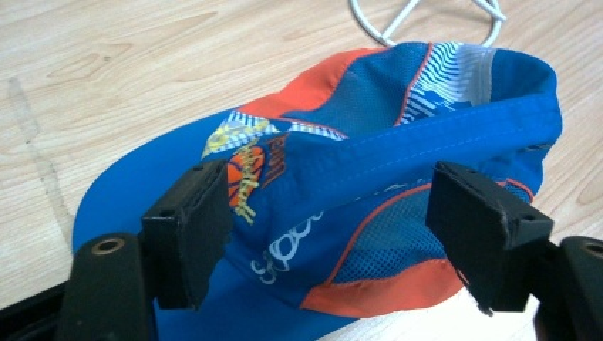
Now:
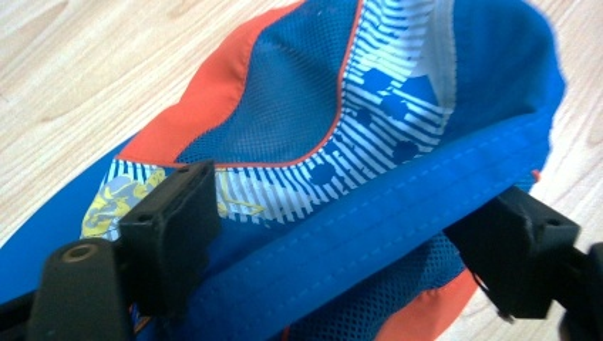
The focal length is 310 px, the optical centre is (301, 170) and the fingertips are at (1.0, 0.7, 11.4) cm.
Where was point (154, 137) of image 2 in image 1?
[261, 106]
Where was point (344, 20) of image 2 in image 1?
[416, 61]
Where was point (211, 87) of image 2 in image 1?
[306, 89]
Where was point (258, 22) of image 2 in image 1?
[352, 54]
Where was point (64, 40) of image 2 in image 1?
[207, 35]
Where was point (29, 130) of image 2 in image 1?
[166, 84]
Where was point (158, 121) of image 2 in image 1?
[263, 99]
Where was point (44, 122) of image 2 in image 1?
[178, 82]
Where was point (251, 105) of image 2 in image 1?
[335, 104]
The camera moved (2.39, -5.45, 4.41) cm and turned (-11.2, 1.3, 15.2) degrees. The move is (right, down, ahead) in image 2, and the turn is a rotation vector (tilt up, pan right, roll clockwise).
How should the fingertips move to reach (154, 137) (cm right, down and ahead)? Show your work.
Same point in image 1: (261, 106)
Lens distortion: small
Without the rotation = (261, 106) rotated by (11.2, -1.3, -15.2) degrees = (227, 55)
Shift in y = 55 - 137 = -82 px
Pixels from centre = 55 - 170 = -115 px
Depth = (focal length × move down - pixels from centre × move ahead) / shift = (310 × (-5.45) - (-115) × 4.41) / (-82) = (-1689.5 - (-507.15)) / (-82) = -1182.35 / (-82) = 14.4 cm
Right of the camera = (x - centre x) × depth / focal length = (154 - 301) × 14.4 / 310 = -6.8 cm
Down from the camera = (y - centre y) × depth / focal length = (137 - 170) × 14.4 / 310 = -1.5 cm
From the fingertips = (right, down, depth) - fingertips = (-6.8, -1.5, 14.4) - (1.0, 0.7, 11.4) = (-7.8, -2.2, 3.0) cm
If I closed now, would that point be between the fingertips? no
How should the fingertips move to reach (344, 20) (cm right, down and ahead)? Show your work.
Same point in image 1: (416, 61)
Lens distortion: small
Without the rotation = (416, 61) rotated by (11.2, -1.3, -15.2) degrees = (376, -41)
Shift in y = -41 - 20 = -61 px
Pixels from centre = -41 - 170 = -211 px
Depth = (focal length × move down - pixels from centre × move ahead) / shift = (310 × (-5.45) - (-211) × 4.41) / (-61) = (-1689.5 - (-930.51)) / (-61) = -758.99 / (-61) = 12.4 cm
Right of the camera = (x - centre x) × depth / focal length = (344 - 301) × 12.4 / 310 = 1.7 cm
Down from the camera = (y - centre y) × depth / focal length = (20 - 170) × 12.4 / 310 = -6.0 cm
From the fingertips = (right, down, depth) - fingertips = (1.7, -6.0, 12.4) - (1.0, 0.7, 11.4) = (0.7, -6.7, 1.0) cm
If I closed now, would that point be between the fingertips? no
